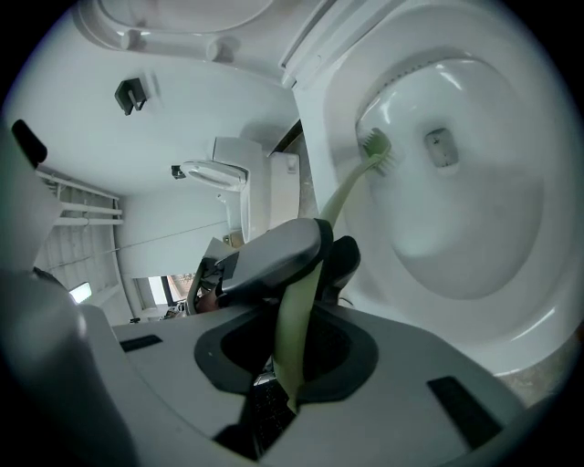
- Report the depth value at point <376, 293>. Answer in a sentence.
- The camera is 13.8 cm from point <376, 293>.
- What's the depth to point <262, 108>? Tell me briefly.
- 69.4 cm from the camera.
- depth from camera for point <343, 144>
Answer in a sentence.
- That's 19.6 cm.
